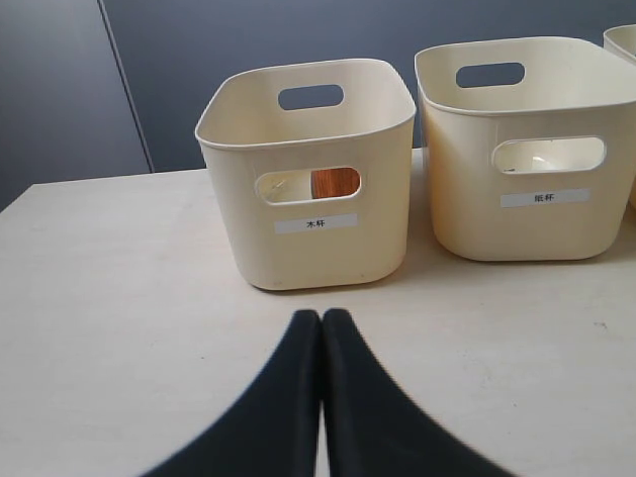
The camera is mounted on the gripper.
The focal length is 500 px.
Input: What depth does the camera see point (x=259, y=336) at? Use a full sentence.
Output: From the lens, point (x=259, y=336) is about 0.421 m away.
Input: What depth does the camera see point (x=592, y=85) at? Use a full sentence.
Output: From the lens, point (x=592, y=85) is about 0.523 m away.
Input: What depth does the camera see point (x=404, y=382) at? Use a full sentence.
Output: From the lens, point (x=404, y=382) is about 0.373 m away.
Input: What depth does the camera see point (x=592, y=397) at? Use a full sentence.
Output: From the lens, point (x=592, y=397) is about 0.340 m away.
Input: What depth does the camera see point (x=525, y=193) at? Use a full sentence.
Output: From the lens, point (x=525, y=193) is about 0.421 m away.
